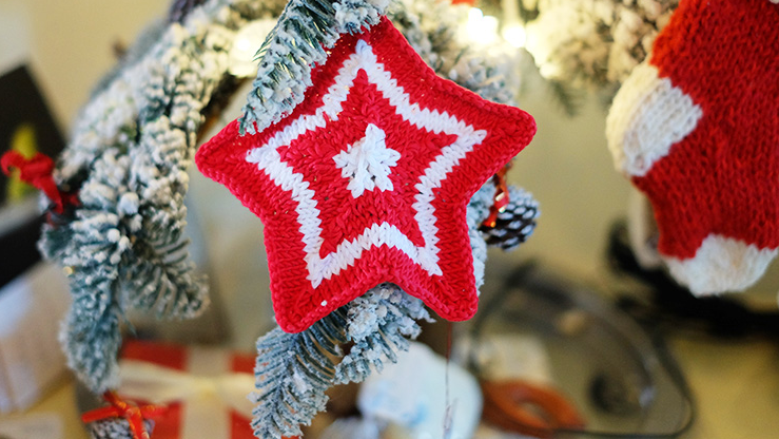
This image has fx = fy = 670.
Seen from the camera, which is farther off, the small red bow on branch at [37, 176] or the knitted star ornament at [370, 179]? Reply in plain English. Of the small red bow on branch at [37, 176] and the knitted star ornament at [370, 179], the more remote from the camera is the small red bow on branch.
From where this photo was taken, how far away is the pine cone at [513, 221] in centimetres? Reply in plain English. The camera is separated from the pine cone at [513, 221] by 29.2 cm.
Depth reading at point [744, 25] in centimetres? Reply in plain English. Point [744, 25] sits 28.4 cm from the camera.
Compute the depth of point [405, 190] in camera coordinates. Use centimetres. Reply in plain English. Seen from the camera, point [405, 190] lies at a depth of 26.2 cm.
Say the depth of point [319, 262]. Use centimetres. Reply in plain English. The camera is separated from point [319, 262] by 25.9 cm.
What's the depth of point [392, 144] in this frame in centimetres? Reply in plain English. From where the picture was taken, point [392, 144] is about 25.8 cm away.
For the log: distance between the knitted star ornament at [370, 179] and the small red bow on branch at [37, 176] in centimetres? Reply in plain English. As the crow flies, the knitted star ornament at [370, 179] to the small red bow on branch at [37, 176] is 15.5 cm.
